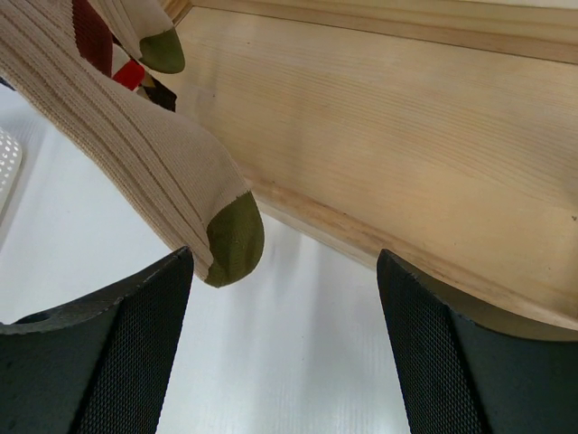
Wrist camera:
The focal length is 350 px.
- What is the forward (approach-axis) distance from the jaw tips to the cream sock at (136, 154), in centimeters? A rough figure will do. Leave out the unit. If something is missing from the image, reply "null".
= 4
